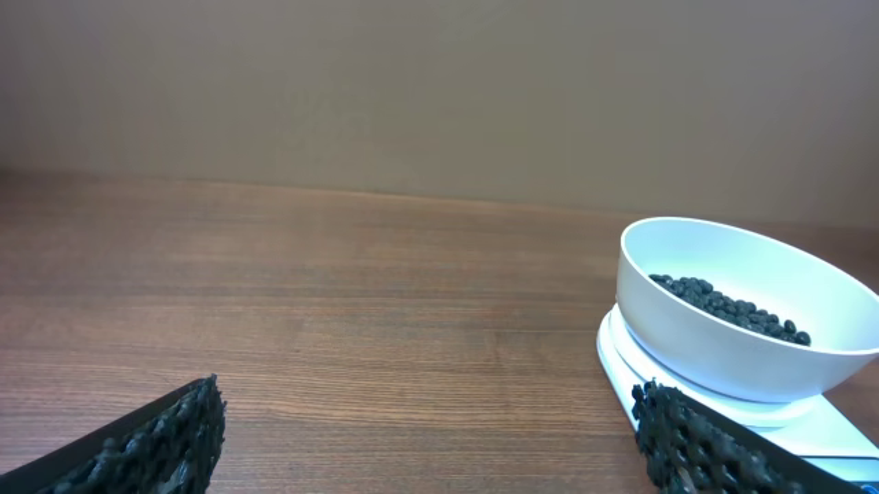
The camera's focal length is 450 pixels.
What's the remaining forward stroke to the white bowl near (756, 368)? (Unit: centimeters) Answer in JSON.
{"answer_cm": 12.6}
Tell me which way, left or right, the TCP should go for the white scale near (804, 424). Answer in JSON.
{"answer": "right"}
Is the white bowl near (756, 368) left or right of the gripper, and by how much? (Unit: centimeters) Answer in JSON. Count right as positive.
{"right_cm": 18.1}
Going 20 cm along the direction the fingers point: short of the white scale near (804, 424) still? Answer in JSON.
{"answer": false}
